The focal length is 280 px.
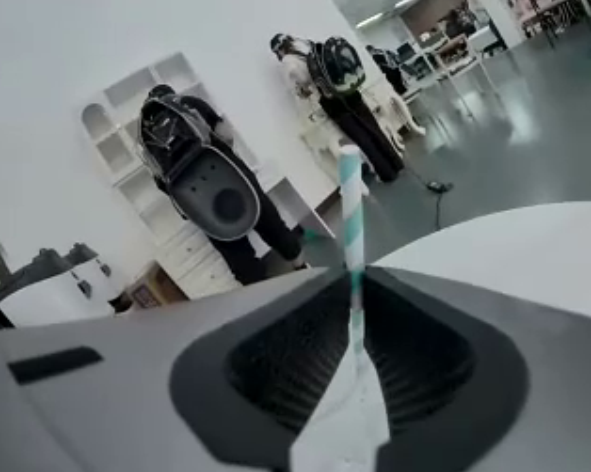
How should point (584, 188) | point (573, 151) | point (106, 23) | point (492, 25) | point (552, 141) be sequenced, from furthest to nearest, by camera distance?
point (492, 25)
point (106, 23)
point (552, 141)
point (573, 151)
point (584, 188)

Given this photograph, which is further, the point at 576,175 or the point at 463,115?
the point at 463,115

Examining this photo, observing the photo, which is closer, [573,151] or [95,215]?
[573,151]

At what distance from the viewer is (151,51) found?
85.29 inches

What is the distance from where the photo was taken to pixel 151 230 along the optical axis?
7.485 ft

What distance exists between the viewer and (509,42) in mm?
2786

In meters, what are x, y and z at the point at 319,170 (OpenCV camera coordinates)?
(0.229, -0.656, 2.840)

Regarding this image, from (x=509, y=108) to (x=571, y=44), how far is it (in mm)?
1335

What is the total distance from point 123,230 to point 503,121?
3254mm

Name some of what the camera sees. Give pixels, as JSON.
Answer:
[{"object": "teal-and-white striped straw", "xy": [351, 209]}]

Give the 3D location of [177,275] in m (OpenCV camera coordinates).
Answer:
(-0.773, 0.283, 1.955)

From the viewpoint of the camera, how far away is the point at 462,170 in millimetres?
1799

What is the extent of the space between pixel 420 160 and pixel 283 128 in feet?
4.542

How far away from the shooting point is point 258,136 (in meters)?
2.578

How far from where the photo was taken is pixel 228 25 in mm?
2352

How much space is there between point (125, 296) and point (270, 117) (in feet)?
6.329

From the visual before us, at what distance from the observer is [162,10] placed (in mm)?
2132

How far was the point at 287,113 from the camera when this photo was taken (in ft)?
8.767
